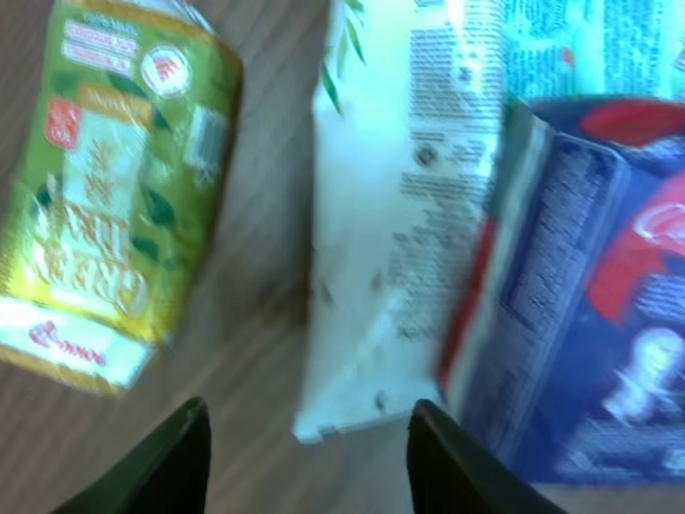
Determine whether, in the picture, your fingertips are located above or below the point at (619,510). above
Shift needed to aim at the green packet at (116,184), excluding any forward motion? left 6.6 centimeters; up 2.7 centimeters
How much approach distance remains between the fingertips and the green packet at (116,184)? ~8.1 centimeters
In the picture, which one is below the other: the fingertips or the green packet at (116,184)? the fingertips
